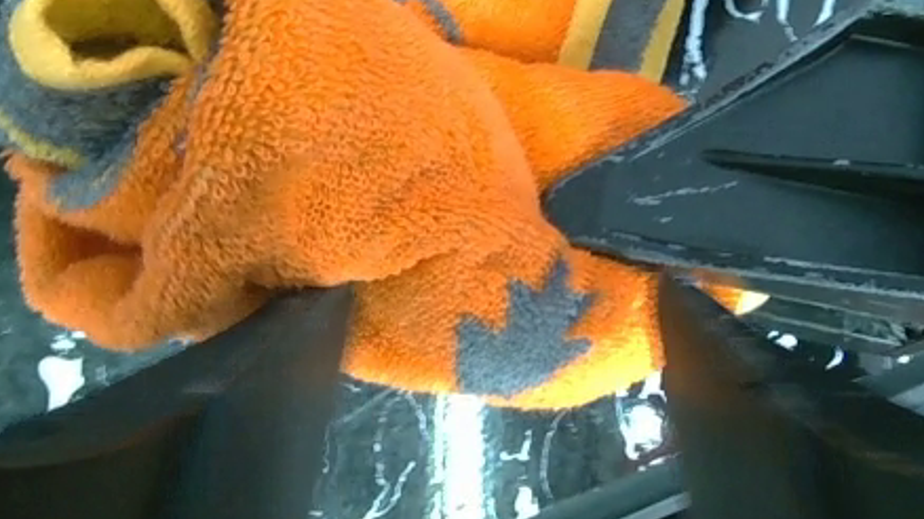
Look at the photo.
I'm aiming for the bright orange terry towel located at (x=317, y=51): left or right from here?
Easy: left.
